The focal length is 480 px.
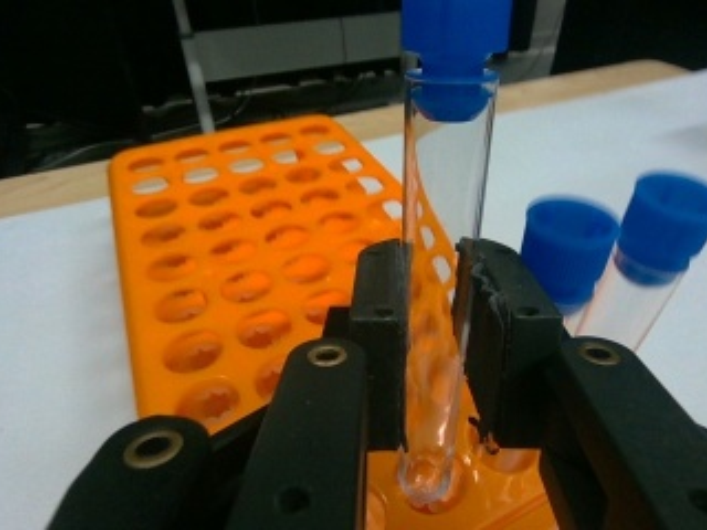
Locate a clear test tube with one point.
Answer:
(440,277)

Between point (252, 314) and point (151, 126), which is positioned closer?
point (252, 314)

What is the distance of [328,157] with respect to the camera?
0.819 ft

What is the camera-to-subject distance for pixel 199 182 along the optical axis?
0.767 ft

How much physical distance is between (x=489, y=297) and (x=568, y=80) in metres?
0.55

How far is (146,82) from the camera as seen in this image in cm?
183.5

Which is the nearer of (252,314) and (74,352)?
(252,314)

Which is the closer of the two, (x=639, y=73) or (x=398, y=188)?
(x=398, y=188)

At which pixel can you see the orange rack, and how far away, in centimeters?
(219, 255), 19.2 centimeters

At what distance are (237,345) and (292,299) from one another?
0.03 metres

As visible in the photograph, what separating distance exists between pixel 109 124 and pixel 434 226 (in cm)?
172.4

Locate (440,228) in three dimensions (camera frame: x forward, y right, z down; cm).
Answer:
(6.9, 1.3, -0.5)

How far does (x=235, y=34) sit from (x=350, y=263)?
5.084 feet

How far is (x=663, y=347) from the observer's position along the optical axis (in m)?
0.21

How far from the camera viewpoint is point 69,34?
1388 mm

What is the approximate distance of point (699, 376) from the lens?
7.62 inches

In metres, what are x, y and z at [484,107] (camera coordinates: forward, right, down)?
(0.060, 0.017, -0.020)

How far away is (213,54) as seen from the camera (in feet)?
4.99

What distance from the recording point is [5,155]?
1460 mm
